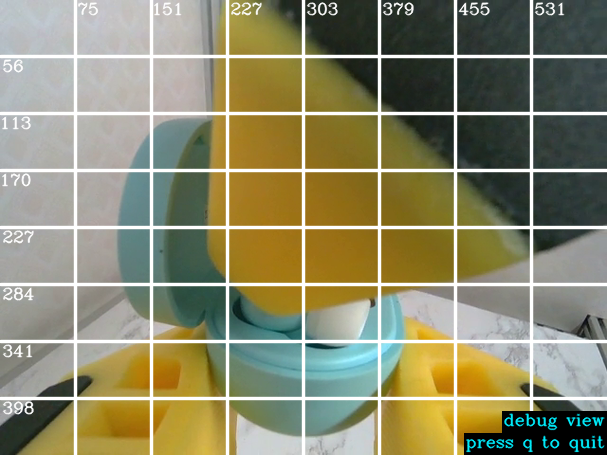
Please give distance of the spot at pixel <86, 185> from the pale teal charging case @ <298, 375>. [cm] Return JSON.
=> {"estimate_cm": 55.3}
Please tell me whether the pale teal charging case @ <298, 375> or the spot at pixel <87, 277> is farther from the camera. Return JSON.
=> {"estimate": "spot at pixel <87, 277>"}
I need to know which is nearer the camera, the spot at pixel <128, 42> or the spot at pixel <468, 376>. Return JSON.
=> {"estimate": "spot at pixel <468, 376>"}
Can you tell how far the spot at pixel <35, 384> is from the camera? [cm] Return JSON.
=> {"estimate_cm": 45.1}
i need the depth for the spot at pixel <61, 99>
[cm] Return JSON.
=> {"estimate_cm": 45.0}
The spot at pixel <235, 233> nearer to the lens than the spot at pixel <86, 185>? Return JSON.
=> {"estimate": true}
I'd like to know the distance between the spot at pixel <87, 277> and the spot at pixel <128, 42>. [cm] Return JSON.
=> {"estimate_cm": 34.9}
